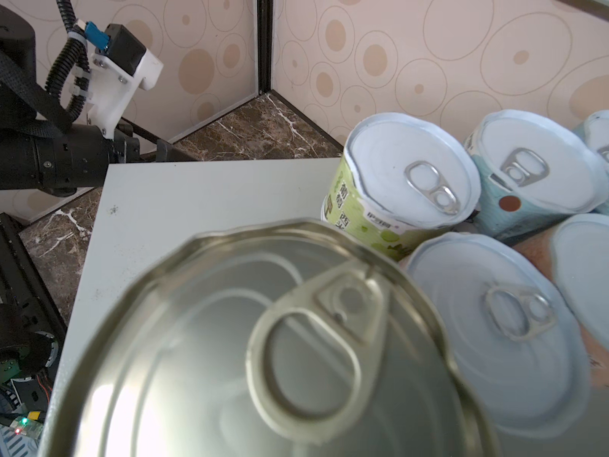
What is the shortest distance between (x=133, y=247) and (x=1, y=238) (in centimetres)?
59.5

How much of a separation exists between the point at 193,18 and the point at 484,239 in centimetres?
69.8

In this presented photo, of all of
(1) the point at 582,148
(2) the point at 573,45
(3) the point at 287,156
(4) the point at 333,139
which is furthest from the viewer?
(4) the point at 333,139

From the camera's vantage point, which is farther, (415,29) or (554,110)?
(415,29)

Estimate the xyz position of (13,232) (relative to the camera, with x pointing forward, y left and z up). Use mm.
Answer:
(484, 609, -8)

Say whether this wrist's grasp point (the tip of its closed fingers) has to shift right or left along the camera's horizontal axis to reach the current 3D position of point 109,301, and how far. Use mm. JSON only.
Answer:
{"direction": "left", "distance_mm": 109}

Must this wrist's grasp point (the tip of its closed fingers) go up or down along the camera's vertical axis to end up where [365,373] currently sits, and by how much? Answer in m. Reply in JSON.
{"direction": "up", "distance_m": 0.019}

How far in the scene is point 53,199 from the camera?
55.2cm

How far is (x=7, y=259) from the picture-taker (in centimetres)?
45.8

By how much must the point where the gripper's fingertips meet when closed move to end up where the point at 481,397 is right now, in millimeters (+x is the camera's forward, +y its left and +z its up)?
(5, -73, -8)

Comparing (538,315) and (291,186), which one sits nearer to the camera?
(538,315)

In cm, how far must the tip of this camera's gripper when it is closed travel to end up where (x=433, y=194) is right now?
11.1

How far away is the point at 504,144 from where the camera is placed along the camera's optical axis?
0.167 meters

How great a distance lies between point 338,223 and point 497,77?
18.37 inches

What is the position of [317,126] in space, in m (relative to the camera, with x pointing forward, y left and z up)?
(0.766, -0.035, 0.286)

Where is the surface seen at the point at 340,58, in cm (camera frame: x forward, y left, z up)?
(61.4, -8.2, 37.9)

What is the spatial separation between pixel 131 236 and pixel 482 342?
7.88 inches

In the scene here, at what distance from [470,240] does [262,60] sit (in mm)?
805

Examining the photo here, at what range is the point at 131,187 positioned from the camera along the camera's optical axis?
18.2 cm

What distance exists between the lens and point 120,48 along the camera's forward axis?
0.707 ft

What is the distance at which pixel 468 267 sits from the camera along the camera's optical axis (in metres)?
0.124

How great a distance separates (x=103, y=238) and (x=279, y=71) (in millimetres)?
755

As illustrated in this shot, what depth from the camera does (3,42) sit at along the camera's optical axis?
0.461 ft

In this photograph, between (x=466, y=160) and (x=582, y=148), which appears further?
(x=582, y=148)

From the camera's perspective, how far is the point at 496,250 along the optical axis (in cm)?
13.1

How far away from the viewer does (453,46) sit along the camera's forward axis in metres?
0.458

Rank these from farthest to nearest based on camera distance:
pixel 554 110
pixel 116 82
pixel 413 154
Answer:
pixel 554 110, pixel 116 82, pixel 413 154
